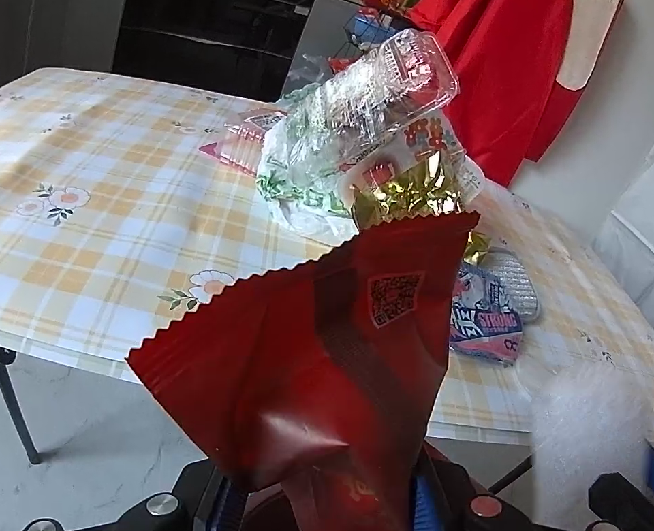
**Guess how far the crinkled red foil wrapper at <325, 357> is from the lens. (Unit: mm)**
88

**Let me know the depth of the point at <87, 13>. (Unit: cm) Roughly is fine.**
158

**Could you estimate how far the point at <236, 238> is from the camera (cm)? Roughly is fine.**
36

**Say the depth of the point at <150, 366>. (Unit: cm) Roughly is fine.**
7

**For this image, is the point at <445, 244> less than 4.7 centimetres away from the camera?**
No.

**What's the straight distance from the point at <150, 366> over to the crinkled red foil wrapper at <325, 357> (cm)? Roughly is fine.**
4

